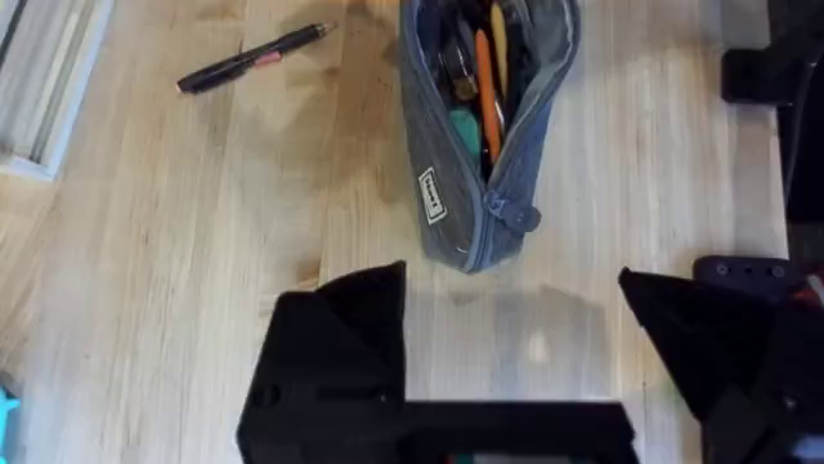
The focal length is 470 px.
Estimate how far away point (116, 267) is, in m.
0.385
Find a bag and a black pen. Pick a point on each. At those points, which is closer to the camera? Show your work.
Bag: at (483, 129), depth ≈ 35.5 cm
Black pen: at (252, 58), depth ≈ 40.9 cm
Compare the depths: 35.5 < 40.9
Closer: bag
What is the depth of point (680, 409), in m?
0.341
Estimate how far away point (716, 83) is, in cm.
38.8
